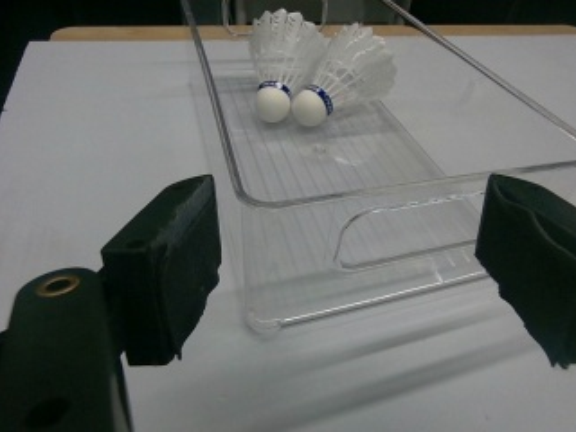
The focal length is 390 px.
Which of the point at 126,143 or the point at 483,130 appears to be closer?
the point at 483,130

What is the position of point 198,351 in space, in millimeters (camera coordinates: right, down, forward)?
(-36, 56, 165)

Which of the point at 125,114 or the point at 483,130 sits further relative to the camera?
the point at 125,114

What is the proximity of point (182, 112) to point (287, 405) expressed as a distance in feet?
0.75

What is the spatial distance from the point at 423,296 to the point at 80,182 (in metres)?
0.20

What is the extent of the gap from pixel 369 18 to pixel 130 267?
0.32 metres

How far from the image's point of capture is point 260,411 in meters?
0.15

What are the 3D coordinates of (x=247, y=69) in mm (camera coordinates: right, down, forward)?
(-37, -136, 365)

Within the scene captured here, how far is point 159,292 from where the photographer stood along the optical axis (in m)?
0.07

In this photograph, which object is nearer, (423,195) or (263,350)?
(423,195)

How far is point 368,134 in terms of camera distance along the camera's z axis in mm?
295

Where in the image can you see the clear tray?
[517, 99]

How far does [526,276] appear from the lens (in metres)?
0.08

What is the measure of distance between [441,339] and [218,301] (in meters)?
0.10

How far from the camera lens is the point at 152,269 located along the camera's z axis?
0.07m

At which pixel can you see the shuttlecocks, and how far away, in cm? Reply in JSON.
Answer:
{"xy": [317, 67], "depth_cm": 29.3}

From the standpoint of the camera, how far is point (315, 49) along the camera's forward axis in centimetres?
29.5

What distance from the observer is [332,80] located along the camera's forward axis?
0.28 m

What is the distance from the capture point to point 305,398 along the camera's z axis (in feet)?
0.50
